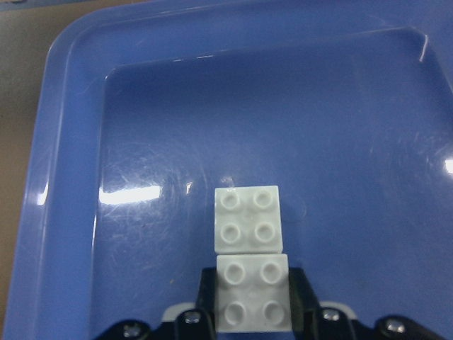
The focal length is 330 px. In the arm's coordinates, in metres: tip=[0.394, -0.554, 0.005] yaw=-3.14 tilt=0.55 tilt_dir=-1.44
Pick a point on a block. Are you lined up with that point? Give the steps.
Block: pixel (248, 224)
Spot straight below the gripper: (252, 290)
Gap right in the image ≈ 0.000 m
Gap up in the image ≈ 0.028 m
Image right, in the arm's axes = (cos(yaw), sin(yaw)) = (cos(-3.14), sin(-3.14)) = (-1.000, -0.002)
Image up, in the arm's axes = (-sin(yaw), cos(yaw)) = (0.002, -1.000)
Move = gap right × image right + gap up × image up = 0.000 × (-1.000, -0.002) + 0.028 × (0.002, -1.000) = (0.000, -0.028) m
New position = tip + move = (0.394, -0.554) + (0.000, -0.028) = (0.394, -0.582) m
Distance to move = √(0.000² + (-0.028)²) = 0.028 m
Lined up (within 0.02 m)? 0.028 ≥ 0.02, so no
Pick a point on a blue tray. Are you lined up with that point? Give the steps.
Blue tray: pixel (173, 100)
Spot straight below the gripper: (252, 290)
Gap right in the image ≈ -0.047 m
Gap up in the image ≈ 0.118 m
Image right, in the arm's axes = (cos(yaw), sin(yaw)) = (cos(-3.14), sin(-3.14)) = (-1.000, -0.002)
Image up, in the arm's axes = (-sin(yaw), cos(yaw)) = (0.002, -1.000)
Move = gap right × image right + gap up × image up = -0.047 × (-1.000, -0.002) + 0.118 × (0.002, -1.000) = (0.047, -0.118) m
New position = tip + move = (0.394, -0.554) + (0.047, -0.118) = (0.441, -0.672) m
Distance to move = √(0.047² + (-0.118)²) = 0.127 m
Lined up (within 0.02 m)? 0.127 ≥ 0.02, so no
